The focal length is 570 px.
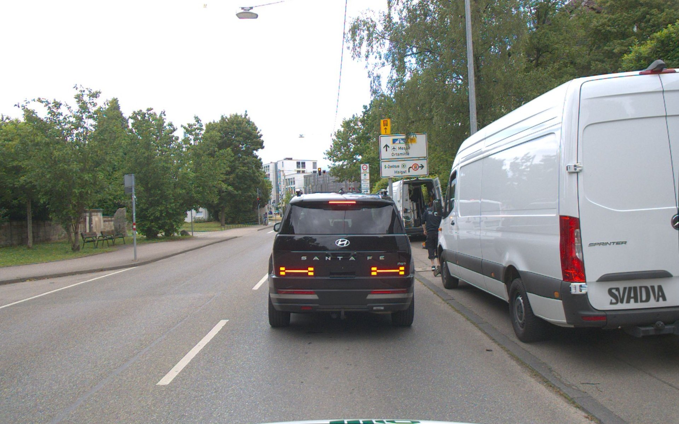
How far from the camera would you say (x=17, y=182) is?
24503mm

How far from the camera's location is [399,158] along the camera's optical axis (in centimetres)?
2409

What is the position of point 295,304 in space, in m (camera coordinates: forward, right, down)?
(6.70, -0.58, 1.07)

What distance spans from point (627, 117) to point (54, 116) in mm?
21626

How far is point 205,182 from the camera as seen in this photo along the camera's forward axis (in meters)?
36.6

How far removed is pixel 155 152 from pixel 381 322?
89.5 ft

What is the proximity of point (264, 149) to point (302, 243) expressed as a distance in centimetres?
5678

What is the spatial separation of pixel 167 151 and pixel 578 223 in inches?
1197

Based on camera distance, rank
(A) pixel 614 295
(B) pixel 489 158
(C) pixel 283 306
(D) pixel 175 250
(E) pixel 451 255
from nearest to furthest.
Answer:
(A) pixel 614 295 → (C) pixel 283 306 → (B) pixel 489 158 → (E) pixel 451 255 → (D) pixel 175 250

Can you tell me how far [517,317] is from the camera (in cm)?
662

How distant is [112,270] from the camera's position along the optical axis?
17988mm

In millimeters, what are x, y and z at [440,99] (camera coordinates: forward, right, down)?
(21235, 3546, -3880)

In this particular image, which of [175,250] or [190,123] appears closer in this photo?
[175,250]

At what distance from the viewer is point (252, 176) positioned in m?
60.3

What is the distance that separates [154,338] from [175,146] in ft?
103

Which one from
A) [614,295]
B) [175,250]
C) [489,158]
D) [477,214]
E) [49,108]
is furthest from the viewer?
[175,250]

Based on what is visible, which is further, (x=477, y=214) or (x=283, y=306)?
(x=477, y=214)

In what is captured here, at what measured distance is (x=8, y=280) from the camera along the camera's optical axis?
14910mm

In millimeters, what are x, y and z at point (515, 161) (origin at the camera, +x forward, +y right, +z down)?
(6670, 1996, -523)

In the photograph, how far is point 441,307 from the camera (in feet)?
29.6

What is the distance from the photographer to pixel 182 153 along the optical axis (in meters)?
33.6

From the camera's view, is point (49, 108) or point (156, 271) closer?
point (156, 271)

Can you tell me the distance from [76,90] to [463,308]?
19305 mm
